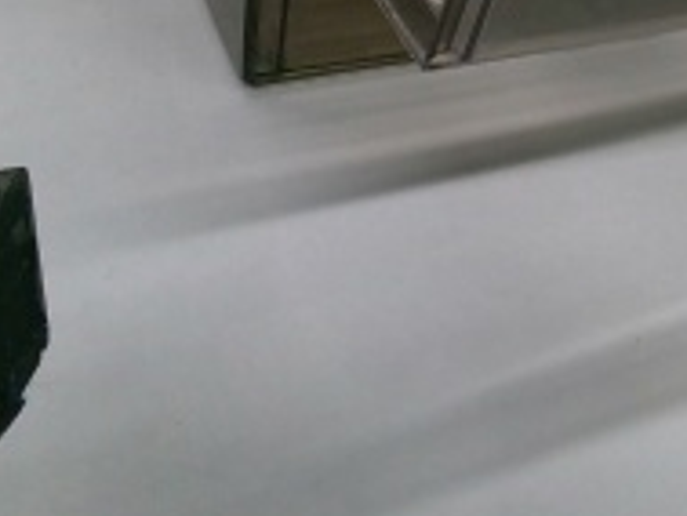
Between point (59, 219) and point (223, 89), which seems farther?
point (223, 89)

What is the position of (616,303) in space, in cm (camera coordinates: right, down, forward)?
(6.4, 1.0, 18.4)

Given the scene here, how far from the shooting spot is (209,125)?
196mm

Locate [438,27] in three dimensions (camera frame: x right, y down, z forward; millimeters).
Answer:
(14, -34, 114)

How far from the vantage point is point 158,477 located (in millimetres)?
146

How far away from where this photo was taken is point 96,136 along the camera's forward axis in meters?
0.189

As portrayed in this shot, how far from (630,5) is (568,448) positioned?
0.088 meters

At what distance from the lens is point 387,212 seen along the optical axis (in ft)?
0.621

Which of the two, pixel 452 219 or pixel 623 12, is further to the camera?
pixel 452 219

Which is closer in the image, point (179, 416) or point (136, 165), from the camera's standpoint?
point (179, 416)

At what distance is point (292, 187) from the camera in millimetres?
189

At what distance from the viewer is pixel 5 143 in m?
0.184

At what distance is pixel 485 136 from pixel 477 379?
0.236ft

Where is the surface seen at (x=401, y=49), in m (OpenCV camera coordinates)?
(0.016, -0.058, 0.214)

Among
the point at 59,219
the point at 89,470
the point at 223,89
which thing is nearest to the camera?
the point at 89,470

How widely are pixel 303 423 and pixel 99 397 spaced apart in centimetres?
3.9

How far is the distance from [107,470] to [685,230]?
148mm

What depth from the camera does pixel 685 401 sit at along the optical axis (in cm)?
17.2

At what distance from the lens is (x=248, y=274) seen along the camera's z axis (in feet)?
0.568

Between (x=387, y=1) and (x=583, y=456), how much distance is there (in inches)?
3.86

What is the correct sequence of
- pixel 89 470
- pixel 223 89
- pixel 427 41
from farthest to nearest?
1. pixel 223 89
2. pixel 89 470
3. pixel 427 41

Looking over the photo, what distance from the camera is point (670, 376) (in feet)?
0.575

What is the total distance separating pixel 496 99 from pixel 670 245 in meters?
0.061
